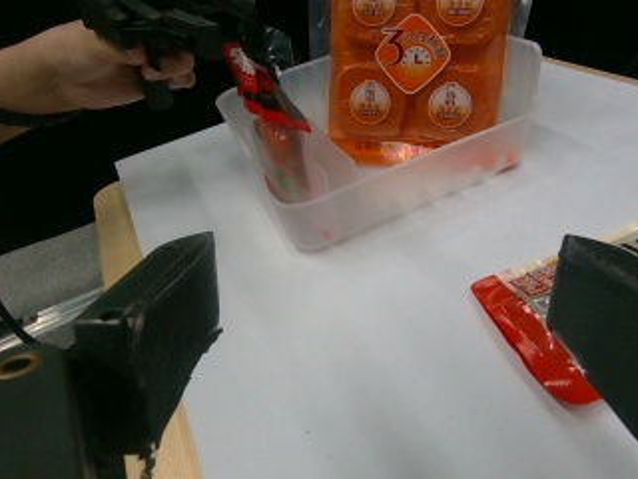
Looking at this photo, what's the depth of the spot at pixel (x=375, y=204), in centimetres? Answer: 31.8 centimetres from the camera.
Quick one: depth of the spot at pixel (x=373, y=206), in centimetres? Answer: Roughly 32.0 centimetres.
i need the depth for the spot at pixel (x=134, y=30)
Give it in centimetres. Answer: About 28.8 centimetres.
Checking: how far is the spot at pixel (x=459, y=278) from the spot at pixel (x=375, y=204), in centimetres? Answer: It's about 8.1 centimetres.
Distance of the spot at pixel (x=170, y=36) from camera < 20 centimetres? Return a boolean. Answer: False
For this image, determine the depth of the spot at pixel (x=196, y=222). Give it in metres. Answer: I'd say 0.394 metres.
